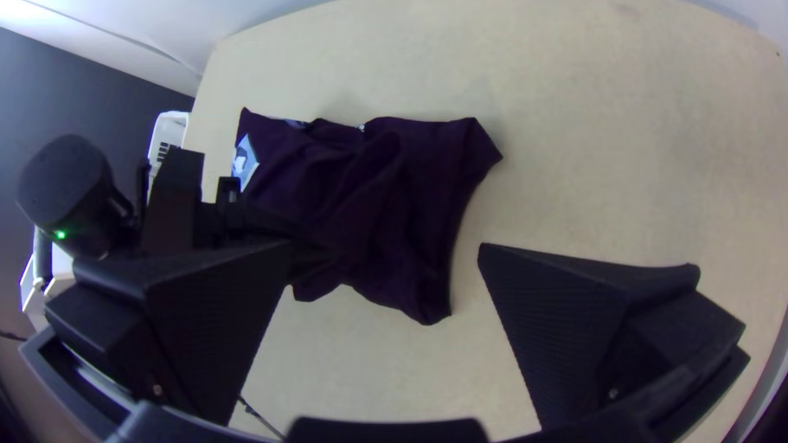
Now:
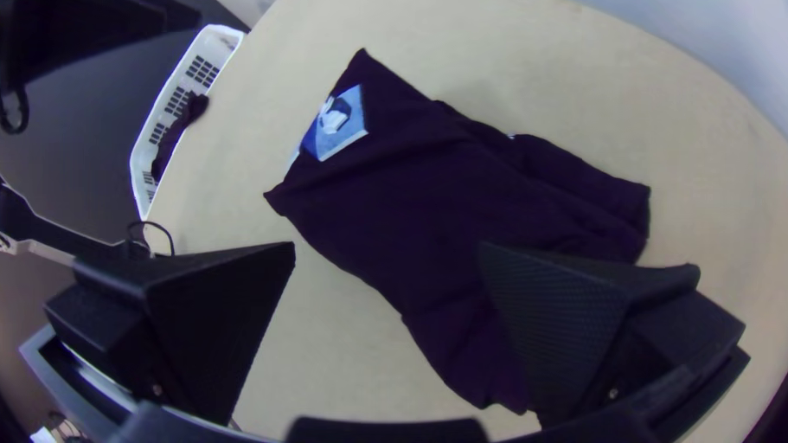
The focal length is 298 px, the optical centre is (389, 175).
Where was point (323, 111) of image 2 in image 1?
[233, 159]
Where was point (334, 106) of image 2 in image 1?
[237, 154]
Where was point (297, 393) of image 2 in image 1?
[298, 378]
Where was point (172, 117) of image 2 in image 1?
hidden
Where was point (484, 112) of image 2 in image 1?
[349, 113]
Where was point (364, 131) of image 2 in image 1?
[257, 163]
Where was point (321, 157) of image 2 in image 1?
[241, 189]
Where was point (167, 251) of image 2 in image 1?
hidden
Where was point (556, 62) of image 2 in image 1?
[395, 47]
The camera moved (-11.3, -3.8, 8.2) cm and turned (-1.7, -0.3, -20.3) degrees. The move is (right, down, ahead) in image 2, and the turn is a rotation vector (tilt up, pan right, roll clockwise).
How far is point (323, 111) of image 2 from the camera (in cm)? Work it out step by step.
In image 1: (233, 159)
Lens distortion: too large to triangulate
Depth by eye ~ 24.9 cm
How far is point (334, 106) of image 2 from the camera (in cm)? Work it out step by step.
In image 1: (237, 154)
Lens distortion: too large to triangulate
Depth by eye ~ 24.3 cm
